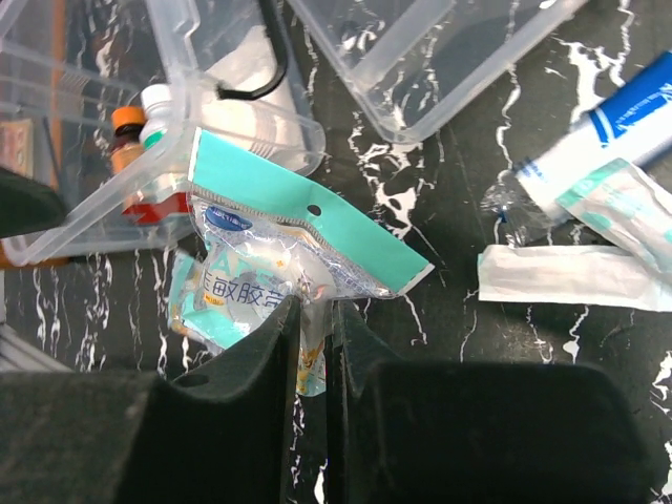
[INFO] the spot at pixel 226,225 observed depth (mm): 139
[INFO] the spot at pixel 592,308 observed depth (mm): 207
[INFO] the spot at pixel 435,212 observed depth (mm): 247
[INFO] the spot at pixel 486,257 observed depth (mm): 229
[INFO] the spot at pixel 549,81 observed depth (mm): 210
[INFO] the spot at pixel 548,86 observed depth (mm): 211
